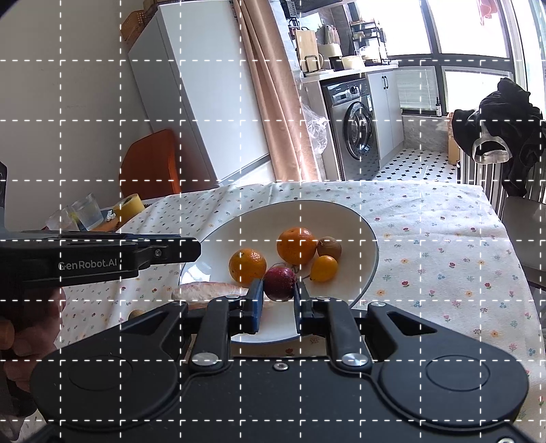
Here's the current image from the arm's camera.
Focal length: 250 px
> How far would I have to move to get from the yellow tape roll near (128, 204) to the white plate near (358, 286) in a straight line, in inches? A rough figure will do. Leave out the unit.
23
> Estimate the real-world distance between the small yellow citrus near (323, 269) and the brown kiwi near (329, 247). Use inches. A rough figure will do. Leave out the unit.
1
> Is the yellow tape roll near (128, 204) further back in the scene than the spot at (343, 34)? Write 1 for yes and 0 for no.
0
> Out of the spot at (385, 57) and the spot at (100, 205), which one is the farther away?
spot at (385, 57)
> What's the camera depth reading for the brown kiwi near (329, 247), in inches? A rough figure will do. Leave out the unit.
10
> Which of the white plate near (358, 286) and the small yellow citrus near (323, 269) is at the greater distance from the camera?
small yellow citrus
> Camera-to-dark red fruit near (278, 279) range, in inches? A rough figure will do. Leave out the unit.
5
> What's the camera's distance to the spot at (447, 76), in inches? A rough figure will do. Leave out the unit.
70
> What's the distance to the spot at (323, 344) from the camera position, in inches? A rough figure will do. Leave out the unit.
8
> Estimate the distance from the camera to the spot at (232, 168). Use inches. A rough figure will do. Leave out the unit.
44
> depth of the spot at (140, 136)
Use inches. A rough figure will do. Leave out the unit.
49
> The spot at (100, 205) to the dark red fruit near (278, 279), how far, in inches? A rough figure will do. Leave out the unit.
57
